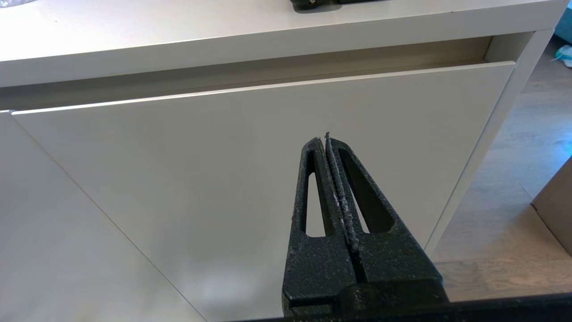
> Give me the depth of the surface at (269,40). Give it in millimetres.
228 mm.
